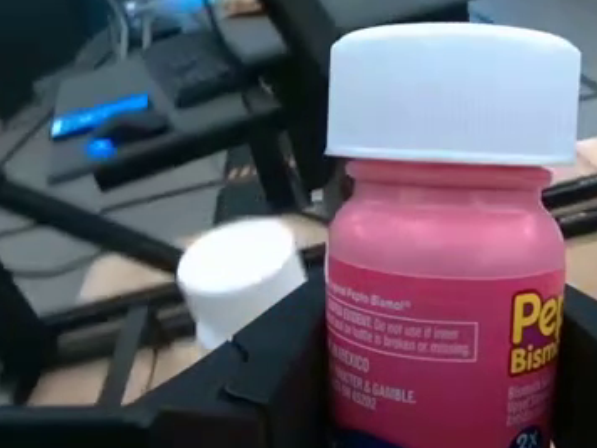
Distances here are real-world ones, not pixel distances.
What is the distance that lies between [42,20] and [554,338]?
495.2 cm

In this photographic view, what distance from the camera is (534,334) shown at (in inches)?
2.84

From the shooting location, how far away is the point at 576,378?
7.7 cm

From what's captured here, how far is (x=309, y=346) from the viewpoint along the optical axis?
7.8 cm

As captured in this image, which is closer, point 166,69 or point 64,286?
point 64,286

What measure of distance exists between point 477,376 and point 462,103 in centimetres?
3.7

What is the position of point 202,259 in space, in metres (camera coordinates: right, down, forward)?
(-0.035, 0.013, 0.216)

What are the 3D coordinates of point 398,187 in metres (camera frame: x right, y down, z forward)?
(0.014, -0.005, 0.076)

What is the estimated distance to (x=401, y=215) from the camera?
0.074m

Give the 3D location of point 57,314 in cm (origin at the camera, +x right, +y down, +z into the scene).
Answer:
(-24.1, 9.1, 60.1)

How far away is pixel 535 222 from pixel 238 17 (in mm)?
1085

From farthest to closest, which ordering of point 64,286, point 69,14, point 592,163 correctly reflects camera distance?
point 69,14 → point 64,286 → point 592,163

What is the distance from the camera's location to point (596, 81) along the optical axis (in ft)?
8.987

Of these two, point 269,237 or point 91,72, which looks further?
point 91,72

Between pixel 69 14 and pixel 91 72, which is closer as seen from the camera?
pixel 91 72

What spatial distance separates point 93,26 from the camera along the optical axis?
15.662 feet

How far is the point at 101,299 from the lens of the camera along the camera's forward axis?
1.990 feet

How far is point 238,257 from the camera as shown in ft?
0.689

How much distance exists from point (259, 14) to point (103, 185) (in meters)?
0.446

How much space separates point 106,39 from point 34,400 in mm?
4876

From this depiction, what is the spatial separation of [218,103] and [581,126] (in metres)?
2.086

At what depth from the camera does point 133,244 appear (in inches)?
19.42

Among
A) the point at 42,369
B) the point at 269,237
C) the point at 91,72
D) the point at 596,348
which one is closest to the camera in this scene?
the point at 596,348
